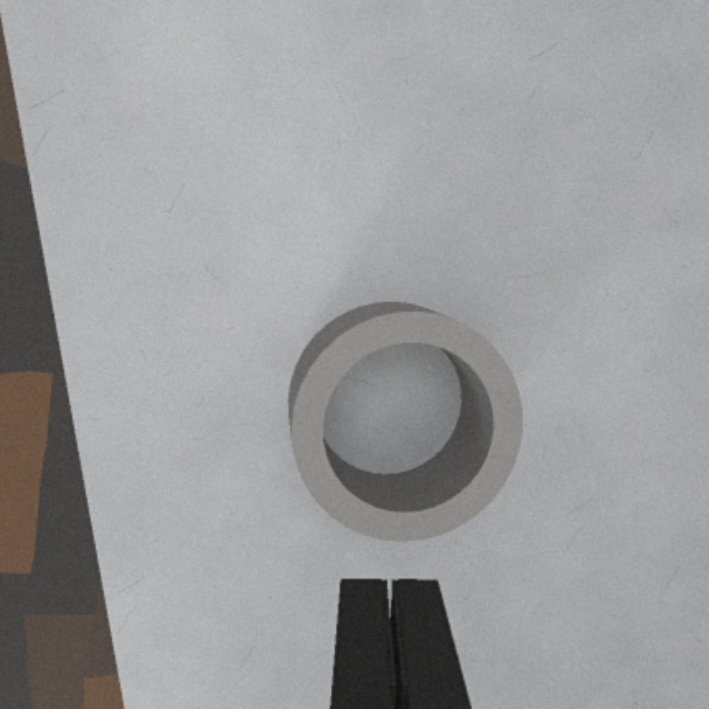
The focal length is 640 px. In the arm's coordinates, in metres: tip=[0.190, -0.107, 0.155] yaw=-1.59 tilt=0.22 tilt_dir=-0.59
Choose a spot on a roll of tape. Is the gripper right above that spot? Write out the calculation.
Roll of tape: pixel (441, 477)
Where the gripper would land: (321, 410)
Offset right in the picture ~ 0.057 m
Offset up in the picture ~ -0.027 m
Picture right, in the arm's axes = (cos(yaw), sin(yaw)) = (cos(-1.59), sin(-1.59)) = (-0.019, -1.000)
Picture up, in the arm's axes = (-sin(yaw), cos(yaw)) = (1.000, -0.019)
Move = offset right * picture right + offset up * picture up = 0.057 * (-0.019, -1.000) + (-0.027) * (1.000, -0.019) = (-0.028, -0.056) m
New position = tip + move = (0.190, -0.107) + (-0.028, -0.056) = (0.162, -0.163) m
Length of the move = sqrt((-0.028)**2 + (-0.056)**2) = 0.063 m
Lined up (within 0.02 m)? 0.063 >= 0.02, so no
